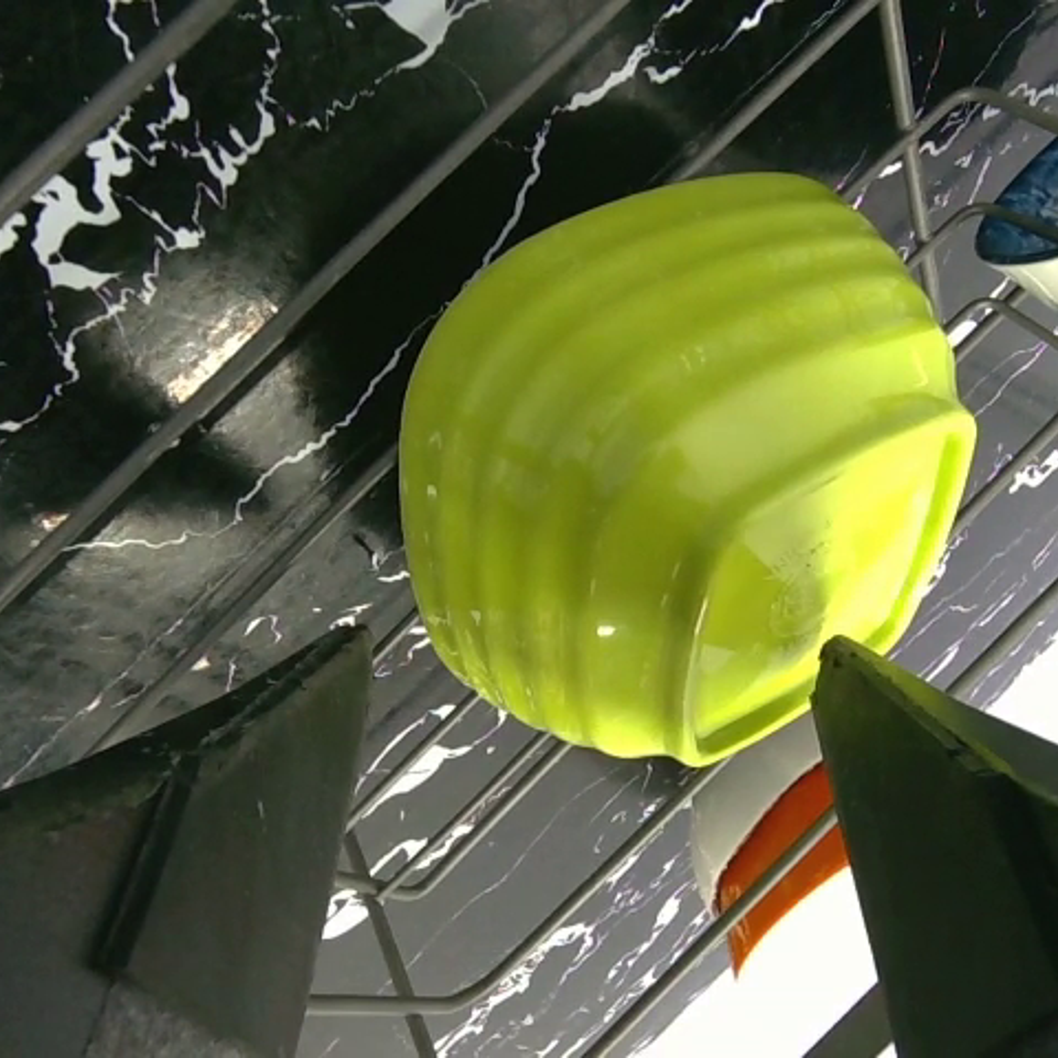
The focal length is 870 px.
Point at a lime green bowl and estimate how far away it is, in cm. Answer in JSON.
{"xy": [675, 463], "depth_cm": 11.4}
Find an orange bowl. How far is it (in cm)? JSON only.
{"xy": [770, 854], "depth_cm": 28.4}
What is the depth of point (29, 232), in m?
0.109
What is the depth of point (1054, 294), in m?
0.161
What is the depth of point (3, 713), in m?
0.146
